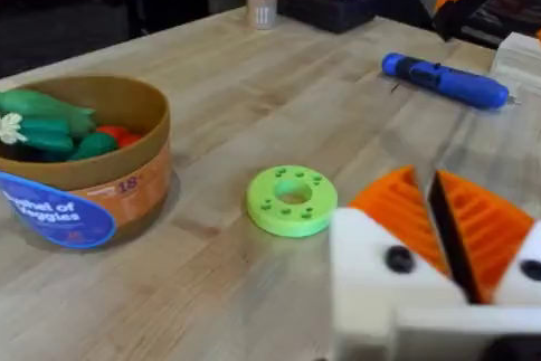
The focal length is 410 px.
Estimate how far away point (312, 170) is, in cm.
42.8
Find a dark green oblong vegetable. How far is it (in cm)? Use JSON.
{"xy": [38, 135], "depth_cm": 30.0}
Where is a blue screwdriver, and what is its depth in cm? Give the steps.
Position in the image: (446, 79)
Edges: (381, 65), (507, 99)
Apparent size = √((507 − 381)² + (99 − 65)²) = 131 px
Real size ≈ 21.1 cm
Depth = focal length × real size / apparent size = 410 × 21.1 / 131 = 66.0 cm
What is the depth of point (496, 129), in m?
0.603
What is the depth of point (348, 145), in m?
0.517
